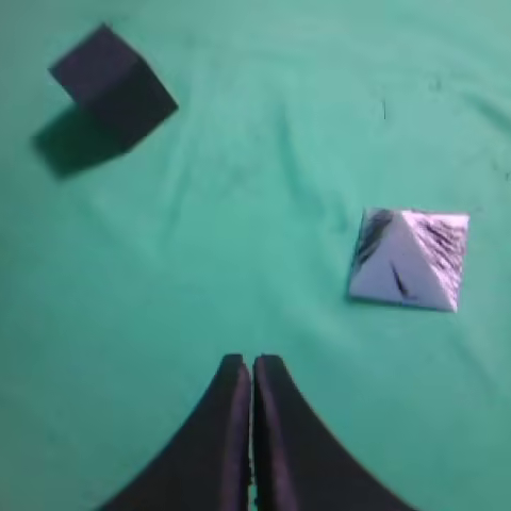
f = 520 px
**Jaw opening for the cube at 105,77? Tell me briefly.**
The cube at 105,77: about 0.052 meters.

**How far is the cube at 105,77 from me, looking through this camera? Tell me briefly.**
0.362 meters, roughly.

